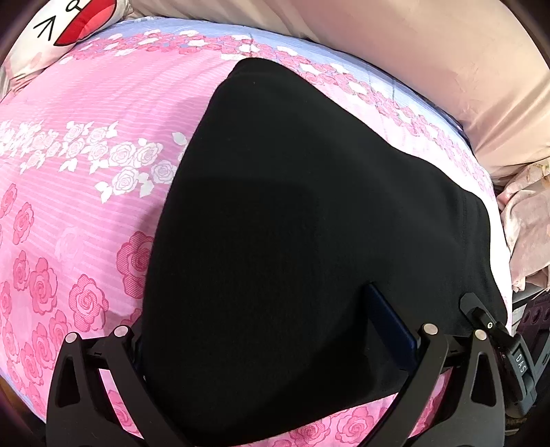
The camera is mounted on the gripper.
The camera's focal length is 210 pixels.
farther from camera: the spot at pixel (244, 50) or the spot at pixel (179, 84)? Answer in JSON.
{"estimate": "spot at pixel (244, 50)"}
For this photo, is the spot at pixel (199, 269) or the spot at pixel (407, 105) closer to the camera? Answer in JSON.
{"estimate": "spot at pixel (199, 269)"}
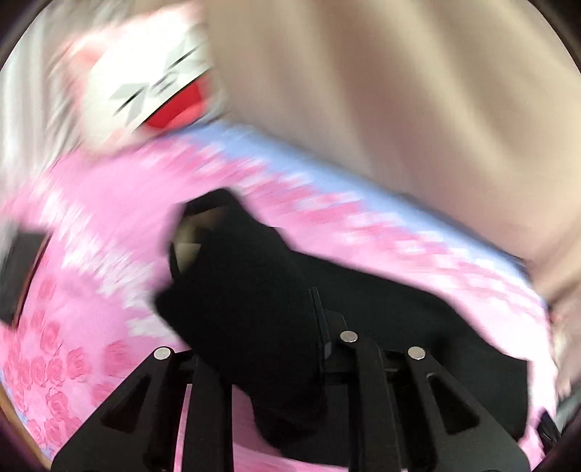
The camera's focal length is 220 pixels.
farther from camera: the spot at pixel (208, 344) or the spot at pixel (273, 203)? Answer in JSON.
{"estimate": "spot at pixel (273, 203)"}
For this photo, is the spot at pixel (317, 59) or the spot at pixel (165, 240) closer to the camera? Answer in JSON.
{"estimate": "spot at pixel (165, 240)"}
